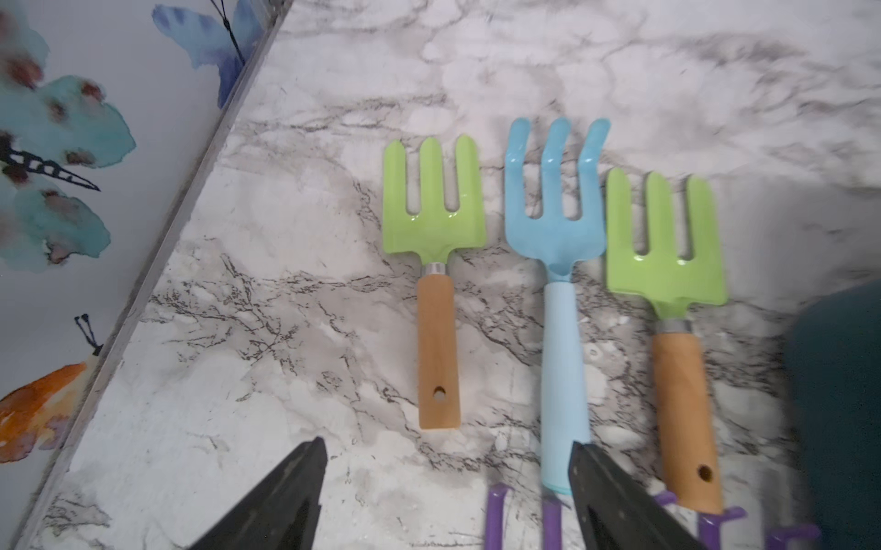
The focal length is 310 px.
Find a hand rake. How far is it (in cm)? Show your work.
Position in the image: (437, 286)
Edge pixels: (426, 139), (449, 428)
Apparent size = √((449 - 426)² + (428 - 139)²) = 290 px
Physical size ≈ 18.3 cm
Distance from the camera = focal length · physical size / apparent size = 310 · 18.3 / 290 = 19.6 cm
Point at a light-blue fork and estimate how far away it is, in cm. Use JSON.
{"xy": [555, 228], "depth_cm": 20.0}
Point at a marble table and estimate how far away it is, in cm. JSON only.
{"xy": [266, 333], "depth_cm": 19.7}
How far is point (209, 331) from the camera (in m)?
0.200
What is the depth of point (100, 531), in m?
0.171
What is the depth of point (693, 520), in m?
0.159
